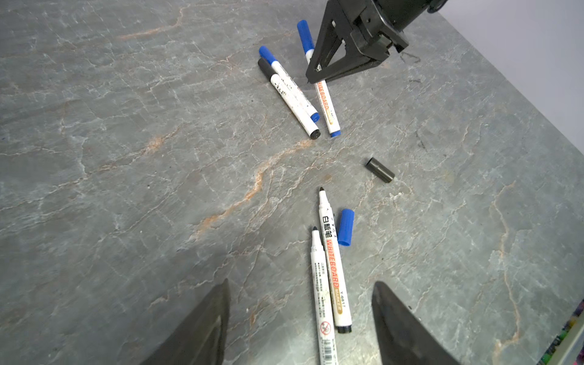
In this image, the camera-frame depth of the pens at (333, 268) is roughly 189 mm.
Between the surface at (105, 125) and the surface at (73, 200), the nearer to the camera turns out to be the surface at (73, 200).
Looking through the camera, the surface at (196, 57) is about 282 mm away.
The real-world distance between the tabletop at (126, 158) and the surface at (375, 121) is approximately 308 mm.
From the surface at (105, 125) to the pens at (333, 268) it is 267 mm.
